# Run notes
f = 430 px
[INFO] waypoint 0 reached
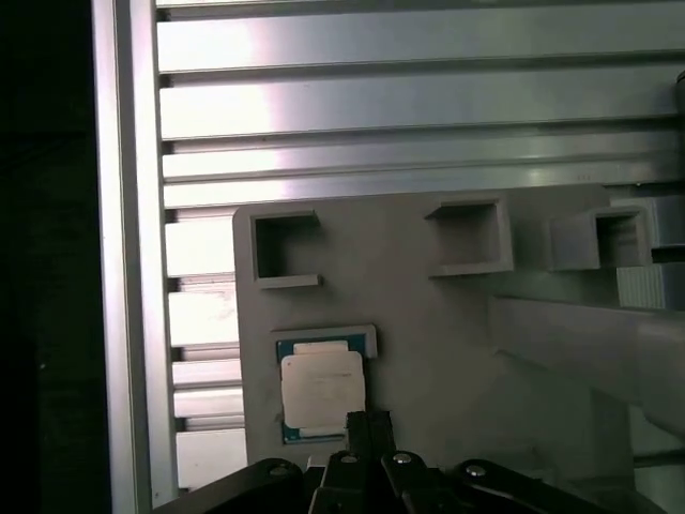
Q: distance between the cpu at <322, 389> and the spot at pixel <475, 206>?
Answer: Approximately 121 millimeters.
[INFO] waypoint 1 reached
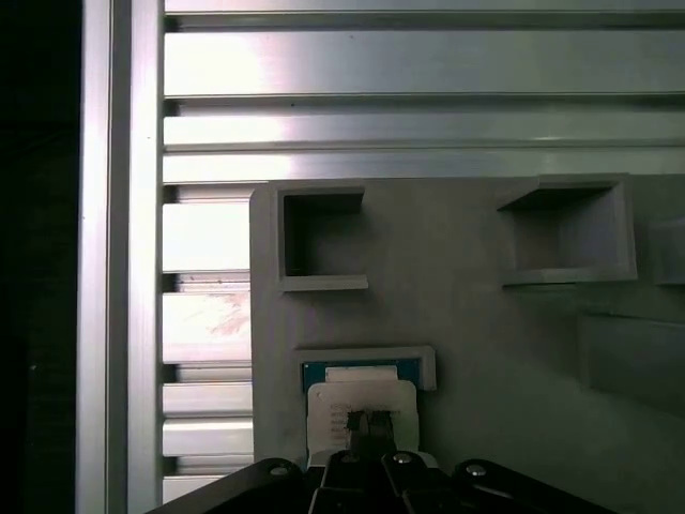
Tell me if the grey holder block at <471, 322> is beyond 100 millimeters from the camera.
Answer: yep
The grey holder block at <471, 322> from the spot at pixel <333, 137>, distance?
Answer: They're about 103 millimeters apart.
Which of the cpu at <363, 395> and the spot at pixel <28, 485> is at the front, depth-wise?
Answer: The cpu at <363, 395> sits closer.
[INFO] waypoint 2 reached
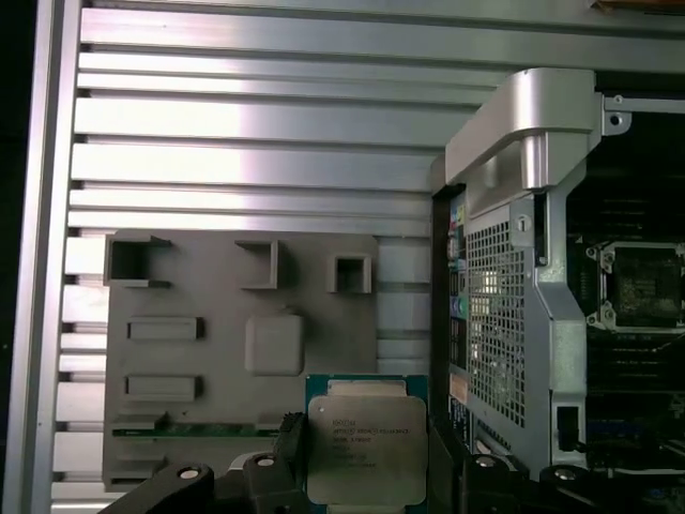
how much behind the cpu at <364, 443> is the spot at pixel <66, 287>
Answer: About 197 millimeters.
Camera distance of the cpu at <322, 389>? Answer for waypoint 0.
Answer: Looks like 221 millimeters.
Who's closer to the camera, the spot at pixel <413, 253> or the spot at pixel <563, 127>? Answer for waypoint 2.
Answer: Pretty sure it's the spot at pixel <563, 127>.
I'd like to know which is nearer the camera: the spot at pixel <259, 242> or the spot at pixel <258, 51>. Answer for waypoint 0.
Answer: the spot at pixel <259, 242>
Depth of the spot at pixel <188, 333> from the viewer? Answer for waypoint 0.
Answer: I'd say 242 millimeters.
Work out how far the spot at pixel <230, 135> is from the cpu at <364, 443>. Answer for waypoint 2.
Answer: roughly 291 millimeters
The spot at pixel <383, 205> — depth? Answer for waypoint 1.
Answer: Close to 186 millimeters.
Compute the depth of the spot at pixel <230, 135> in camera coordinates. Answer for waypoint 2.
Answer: Close to 361 millimeters.
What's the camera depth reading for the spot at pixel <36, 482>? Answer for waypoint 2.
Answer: The spot at pixel <36, 482> sits about 338 millimeters away.
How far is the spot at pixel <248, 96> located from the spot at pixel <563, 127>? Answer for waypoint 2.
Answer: About 261 millimeters, straight-line.
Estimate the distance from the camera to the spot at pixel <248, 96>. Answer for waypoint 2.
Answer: Close to 364 millimeters.
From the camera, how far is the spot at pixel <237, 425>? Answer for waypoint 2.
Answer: Close to 337 millimeters.
